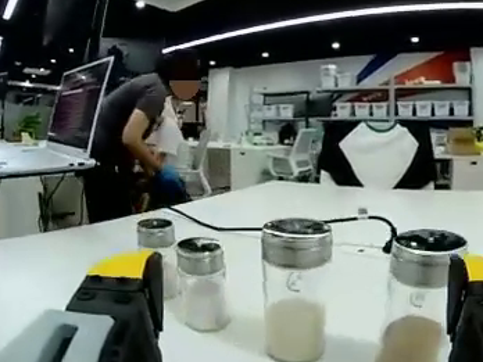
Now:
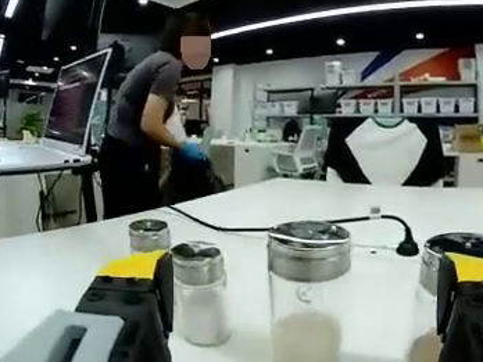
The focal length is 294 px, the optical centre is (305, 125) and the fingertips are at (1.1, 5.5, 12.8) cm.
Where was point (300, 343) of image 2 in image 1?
[289, 327]
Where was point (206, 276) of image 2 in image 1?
[207, 267]
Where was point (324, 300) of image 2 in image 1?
[311, 289]
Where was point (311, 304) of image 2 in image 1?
[300, 293]
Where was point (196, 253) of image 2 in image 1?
[198, 246]
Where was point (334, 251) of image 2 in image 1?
[317, 242]
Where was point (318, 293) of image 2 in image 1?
[306, 283]
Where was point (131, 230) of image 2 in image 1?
[139, 228]
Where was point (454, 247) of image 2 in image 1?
[421, 243]
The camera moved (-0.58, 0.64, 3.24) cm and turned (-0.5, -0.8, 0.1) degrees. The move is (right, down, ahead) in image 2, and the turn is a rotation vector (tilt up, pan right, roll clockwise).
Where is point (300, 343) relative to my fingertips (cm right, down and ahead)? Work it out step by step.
In image 1: (289, 327)
Lens distortion: too large to triangulate
Depth ≈ 15.2 cm
Right of the camera ≈ -0.3 cm
Down from the camera ≈ 14.2 cm
Offset = (right, down, depth) − fingertips = (-0.3, 14.2, 15.2) − (1.1, 5.5, 12.8) = (-1.4, 8.7, 2.4) cm
Would the fingertips close on that exact spot? no
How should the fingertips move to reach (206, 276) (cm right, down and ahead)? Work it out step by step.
In image 1: (207, 267)
Lens distortion: significant, but it mostly cancels in the depth
With the camera's turn undone = (207, 267) rotated by (0.5, 0.8, -0.1) degrees = (212, 263)
Disparity in y = 263 − 276 = -13 px
Pixels from centre = 263 − 125 = 138 px
Depth = (focal length × move down − pixels from centre × move ahead) ÷ disparity = (294 × 0.64 − 138 × 3.24) ÷ (-13) = (188.16 − 447.12) ÷ (-13) = -258.96 ÷ (-13) = 19.9 cm
Right of the camera ≈ -7.8 cm
Down from the camera ≈ 12.0 cm
Offset = (right, down, depth) − fingertips = (-7.8, 12.0, 19.9) − (1.1, 5.5, 12.8) = (-8.9, 6.5, 7.1) cm
Would the fingertips close on that exact spot? no
